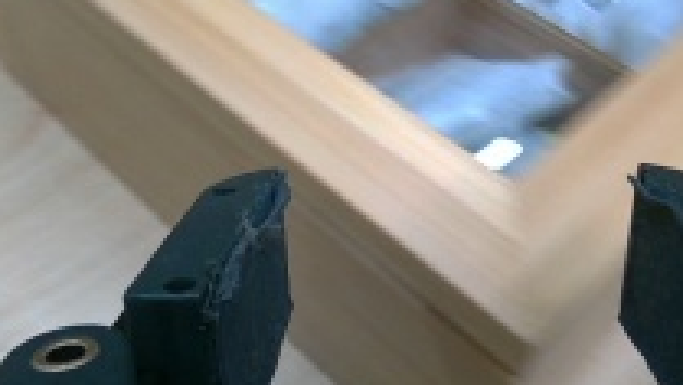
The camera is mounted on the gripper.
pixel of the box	(210, 128)
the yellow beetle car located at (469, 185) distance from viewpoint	No yellow beetle car in this image.
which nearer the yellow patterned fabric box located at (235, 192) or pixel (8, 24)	Can't see any yellow patterned fabric box.
